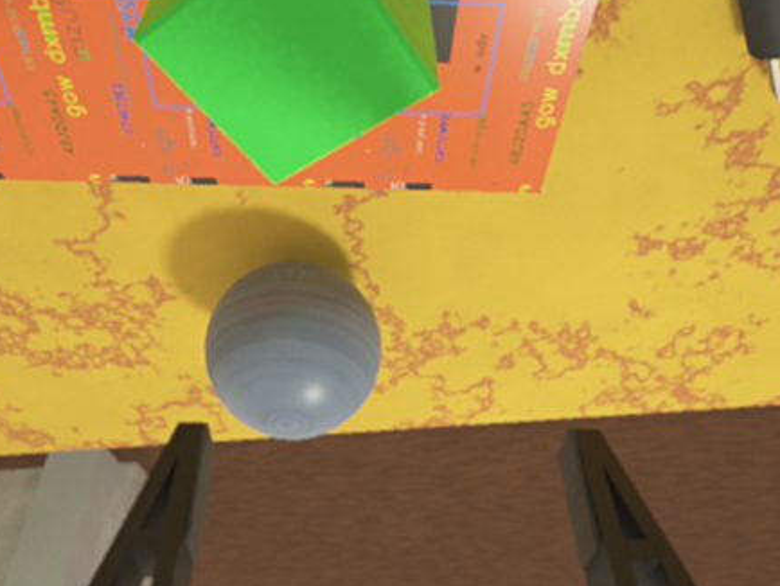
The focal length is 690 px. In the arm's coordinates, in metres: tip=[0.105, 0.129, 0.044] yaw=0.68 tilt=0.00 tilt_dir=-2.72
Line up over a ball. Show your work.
Ball: at (293, 349)
Where the gripper would land: (377, 108)
Error right in the image ≈ -0.025 m
Error up in the image ≈ -0.067 m
Image right, in the arm's axes = (cos(yaw), sin(yaw)) = (cos(0.68), sin(0.68)) = (0.778, 0.629)
Image up, in the arm's axes = (-sin(yaw), cos(yaw)) = (-0.629, 0.778)
Move = error right × image right + error up × image up = -0.025 × (0.778, 0.629) + (-0.067) × (-0.629, 0.778) = (0.023, -0.068) m
Target = tip + move = (0.105, 0.129) + (0.023, -0.068) = (0.128, 0.061) m
Length of the move = √(0.023² + (-0.068)²) = 0.072 m
Lined up already (within 0.02 m)? 0.072 ≥ 0.02, so no
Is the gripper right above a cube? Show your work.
Cube: at (293, 18)
Where the gripper would land: (377, 108)
Error right in the image ≈ -0.019 m
Error up in the image ≈ 0.050 m
Image right, in the arm's axes = (cos(yaw), sin(yaw)) = (cos(0.68), sin(0.68)) = (0.778, 0.629)
Image up, in the arm's axes = (-sin(yaw), cos(yaw)) = (-0.629, 0.778)
Move = error right × image right + error up × image up = -0.019 × (0.778, 0.629) + 0.050 × (-0.629, 0.778) = (-0.046, 0.027) m
Target = tip + move = (0.105, 0.129) + (-0.046, 0.027) = (0.059, 0.156) m
Length of the move = √((-0.046)² + 0.027²) = 0.053 m
Lined up (within 0.02 m)? 0.053 ≥ 0.02, so no
